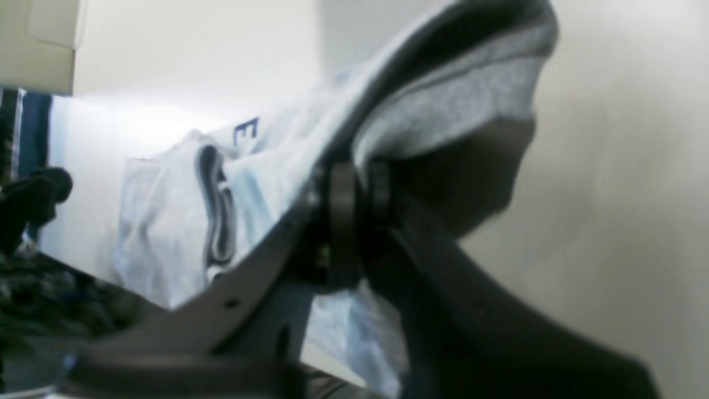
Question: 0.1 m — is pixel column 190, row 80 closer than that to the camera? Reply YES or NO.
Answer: NO

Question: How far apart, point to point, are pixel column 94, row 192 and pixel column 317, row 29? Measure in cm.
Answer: 50.7 cm

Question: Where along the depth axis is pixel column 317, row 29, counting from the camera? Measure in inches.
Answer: 8.6 in

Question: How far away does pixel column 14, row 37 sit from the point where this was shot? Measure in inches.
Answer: 22.4 in

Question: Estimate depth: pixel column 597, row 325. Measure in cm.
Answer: 12.9 cm

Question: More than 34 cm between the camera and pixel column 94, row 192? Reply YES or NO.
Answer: YES

